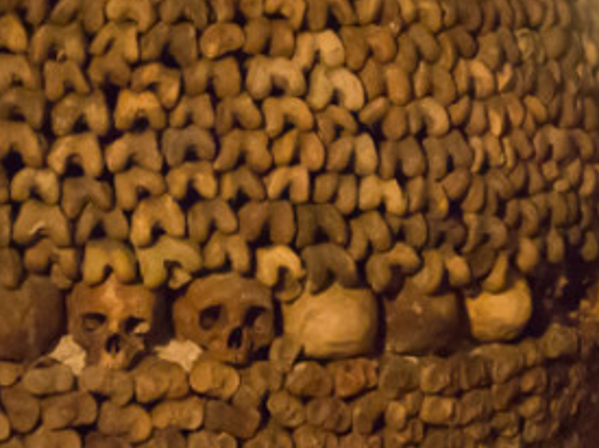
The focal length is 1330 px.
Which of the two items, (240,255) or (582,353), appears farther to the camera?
(582,353)

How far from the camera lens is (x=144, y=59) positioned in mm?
1732

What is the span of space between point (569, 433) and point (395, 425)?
369 millimetres

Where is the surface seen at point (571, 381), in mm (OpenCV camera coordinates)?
(422, 244, 2058)

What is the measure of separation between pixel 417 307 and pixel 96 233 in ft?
1.50

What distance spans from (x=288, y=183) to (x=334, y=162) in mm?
69

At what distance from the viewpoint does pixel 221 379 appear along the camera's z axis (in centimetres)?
178

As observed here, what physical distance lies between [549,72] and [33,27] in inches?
29.6

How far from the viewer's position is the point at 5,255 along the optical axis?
5.68 ft

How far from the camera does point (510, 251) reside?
1.91m

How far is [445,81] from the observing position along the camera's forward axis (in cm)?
184

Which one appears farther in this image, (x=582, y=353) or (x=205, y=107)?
(x=582, y=353)

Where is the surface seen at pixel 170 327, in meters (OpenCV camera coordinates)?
(-0.18, 0.14, 1.83)

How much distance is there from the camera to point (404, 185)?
183 cm

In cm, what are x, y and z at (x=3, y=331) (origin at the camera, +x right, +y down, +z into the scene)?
(-38, 14, 174)

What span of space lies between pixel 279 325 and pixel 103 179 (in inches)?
12.3

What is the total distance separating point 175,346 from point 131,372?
77 mm

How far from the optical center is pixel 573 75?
2.01 metres

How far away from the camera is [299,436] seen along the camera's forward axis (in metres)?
1.82

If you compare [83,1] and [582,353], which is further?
[582,353]

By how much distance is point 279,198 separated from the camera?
1.78m
